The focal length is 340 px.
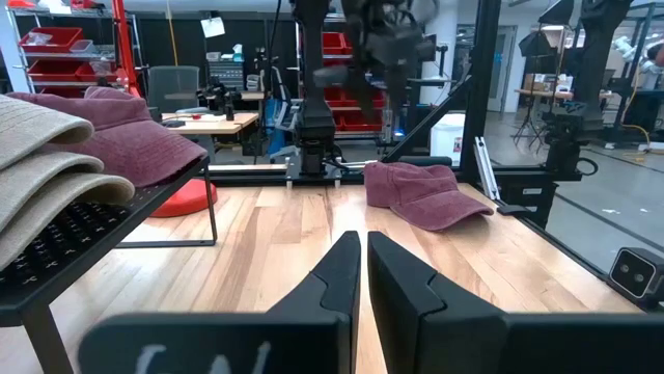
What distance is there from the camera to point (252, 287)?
0.41 metres

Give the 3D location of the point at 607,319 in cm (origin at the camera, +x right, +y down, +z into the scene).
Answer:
(2.8, 1.3, 3.5)

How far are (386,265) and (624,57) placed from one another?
16.508 ft

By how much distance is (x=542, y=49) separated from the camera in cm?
371.4

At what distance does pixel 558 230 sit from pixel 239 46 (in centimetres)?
365.0

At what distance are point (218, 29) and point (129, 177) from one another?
399.1 cm

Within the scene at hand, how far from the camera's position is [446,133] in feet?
10.51

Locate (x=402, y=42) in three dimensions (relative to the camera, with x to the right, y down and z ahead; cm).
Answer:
(8.7, -19.2, 43.3)

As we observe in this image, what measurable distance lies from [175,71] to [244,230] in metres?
3.21

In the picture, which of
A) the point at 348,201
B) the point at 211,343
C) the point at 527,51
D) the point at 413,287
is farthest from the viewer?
the point at 527,51

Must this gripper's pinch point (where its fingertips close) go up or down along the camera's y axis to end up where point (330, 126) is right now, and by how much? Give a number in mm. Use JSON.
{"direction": "up", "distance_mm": 155}

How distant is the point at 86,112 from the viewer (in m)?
0.32

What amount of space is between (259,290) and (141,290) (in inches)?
5.60

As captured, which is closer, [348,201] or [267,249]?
[267,249]

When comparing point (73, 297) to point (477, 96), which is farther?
point (477, 96)

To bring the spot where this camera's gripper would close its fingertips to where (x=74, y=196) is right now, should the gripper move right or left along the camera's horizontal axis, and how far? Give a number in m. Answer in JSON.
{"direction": "left", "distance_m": 0.166}

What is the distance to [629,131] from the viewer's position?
3.89 metres

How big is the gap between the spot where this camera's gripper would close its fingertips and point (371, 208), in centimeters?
53.9

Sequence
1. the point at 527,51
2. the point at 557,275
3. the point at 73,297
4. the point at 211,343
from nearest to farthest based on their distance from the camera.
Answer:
the point at 211,343 < the point at 73,297 < the point at 557,275 < the point at 527,51

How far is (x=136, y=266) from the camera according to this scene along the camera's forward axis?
1.473 ft

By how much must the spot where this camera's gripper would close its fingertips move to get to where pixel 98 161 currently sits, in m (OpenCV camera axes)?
(-0.175, -0.039, 0.122)

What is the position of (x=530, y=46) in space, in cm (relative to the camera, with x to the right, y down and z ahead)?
(221.6, -162.9, 376.5)

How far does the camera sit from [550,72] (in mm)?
3712

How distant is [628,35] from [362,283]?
15.997ft

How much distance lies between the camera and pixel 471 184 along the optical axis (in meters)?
0.79

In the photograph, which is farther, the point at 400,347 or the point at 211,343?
the point at 400,347

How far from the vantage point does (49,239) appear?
23.0 cm
